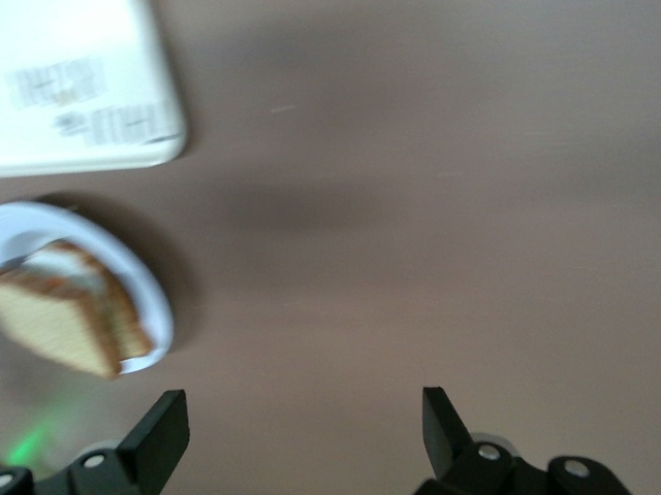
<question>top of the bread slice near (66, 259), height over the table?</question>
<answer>It reaches 1.3in.</answer>
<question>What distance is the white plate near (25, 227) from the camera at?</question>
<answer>Approximately 15.0in.</answer>
